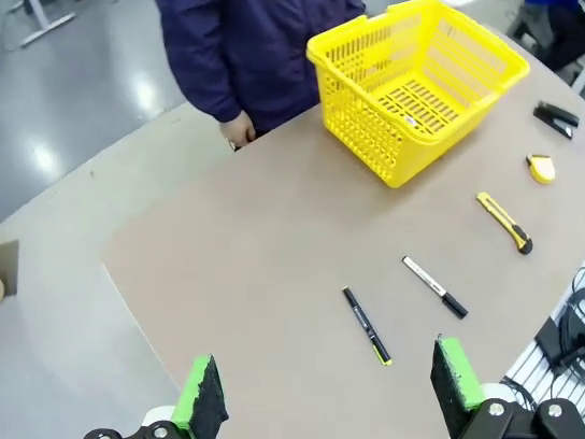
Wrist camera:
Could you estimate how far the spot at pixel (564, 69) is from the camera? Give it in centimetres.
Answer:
Approx. 228.3 centimetres
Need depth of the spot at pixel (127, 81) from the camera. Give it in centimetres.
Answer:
Approx. 205.8 centimetres
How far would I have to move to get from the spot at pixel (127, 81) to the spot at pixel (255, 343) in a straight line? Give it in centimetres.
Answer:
Approx. 203.2 centimetres
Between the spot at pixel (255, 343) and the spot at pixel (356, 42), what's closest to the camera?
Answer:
The spot at pixel (255, 343)
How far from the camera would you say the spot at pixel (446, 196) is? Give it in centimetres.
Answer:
Approx. 67.2 centimetres
